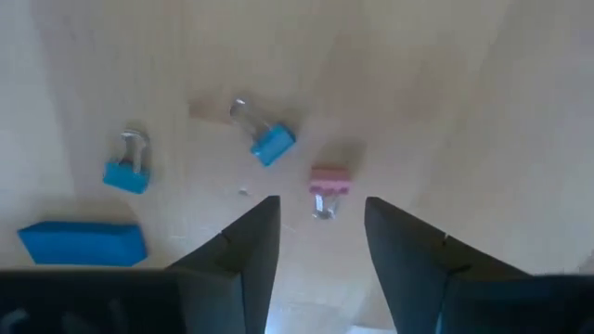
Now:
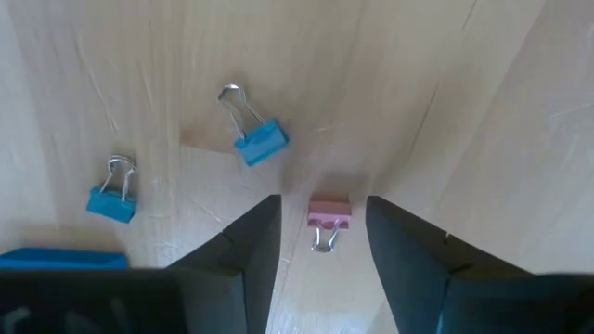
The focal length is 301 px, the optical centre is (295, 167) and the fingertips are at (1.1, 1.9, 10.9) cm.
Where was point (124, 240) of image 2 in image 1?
[138, 211]
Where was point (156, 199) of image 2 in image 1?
[167, 172]
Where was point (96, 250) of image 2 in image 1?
[111, 223]
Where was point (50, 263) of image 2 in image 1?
[70, 233]
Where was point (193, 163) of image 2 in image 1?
[202, 138]
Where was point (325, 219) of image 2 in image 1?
[325, 186]
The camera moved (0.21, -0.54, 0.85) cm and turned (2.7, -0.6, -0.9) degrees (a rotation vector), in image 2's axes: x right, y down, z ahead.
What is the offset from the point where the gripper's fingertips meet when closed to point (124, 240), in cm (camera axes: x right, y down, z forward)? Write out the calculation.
Same point in image 1: (138, 211)
Lens distortion: small
Corrected for the turn = (138, 211) rotated by (-2.7, 0.6, 0.9) degrees = (140, 223)
Shift in y = 223 - 240 = -17 px
Pixels from centre = 223 - 167 = 56 px
Depth = (focal length × move down - pixels from centre × move ahead) / shift = (301 × (-0.54) - 56 × 0.85) / (-17) = (-162.54 - 47.6) / (-17) = -210.14 / (-17) = 12.4 cm
Right of the camera = (x - centre x) × depth / focal length = (124 - 295) × 12.4 / 301 = -7.0 cm
Down from the camera = (y - centre y) × depth / focal length = (240 - 167) × 12.4 / 301 = 3.0 cm
From the fingertips = (right, down, depth) - fingertips = (-7.0, 3.0, 12.4) - (1.1, 1.9, 10.9) = (-8.1, 1.1, 1.5) cm
Would the fingertips close on that exact spot? no
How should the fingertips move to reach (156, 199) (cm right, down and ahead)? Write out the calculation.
Same point in image 1: (167, 172)
Lens distortion: small
Corrected for the turn = (167, 172) rotated by (-2.7, 0.6, 0.9) degrees = (170, 184)
Shift in y = 184 - 199 = -15 px
Pixels from centre = 184 - 167 = 17 px
Depth = (focal length × move down - pixels from centre × move ahead) / shift = (301 × (-0.54) - 17 × 0.85) / (-15) = (-162.54 - 14.45) / (-15) = -176.99 / (-15) = 11.8 cm
Right of the camera = (x - centre x) × depth / focal length = (156 - 295) × 11.8 / 301 = -5.4 cm
Down from the camera = (y - centre y) × depth / focal length = (199 - 167) × 11.8 / 301 = 1.3 cm
From the fingertips = (right, down, depth) - fingertips = (-5.4, 1.3, 11.8) - (1.1, 1.9, 10.9) = (-6.5, -0.6, 0.9) cm
Would the fingertips close on that exact spot? no
